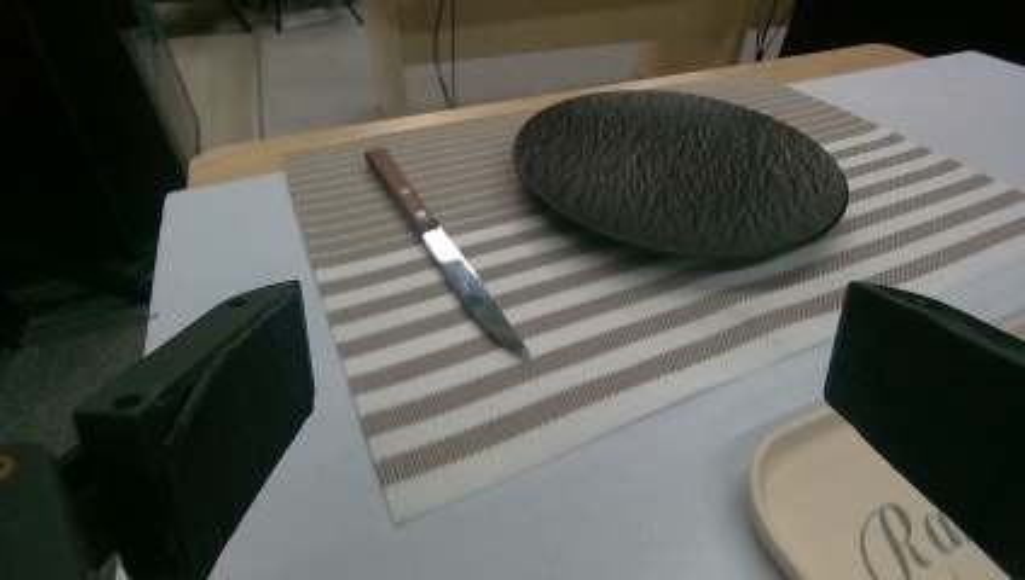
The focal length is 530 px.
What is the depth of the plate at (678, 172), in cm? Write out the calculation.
Actual size ≈ 20.2 cm
Opposite edges: (517, 140), (844, 206)
Apparent size = √((844 - 517)² + (206 - 140)²) = 334 px
Depth = focal length × actual size / apparent size = 530 × 20.2 / 334 = 32.1 cm
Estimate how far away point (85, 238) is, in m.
1.143
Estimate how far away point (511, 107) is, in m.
0.493
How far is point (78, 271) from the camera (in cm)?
111.0
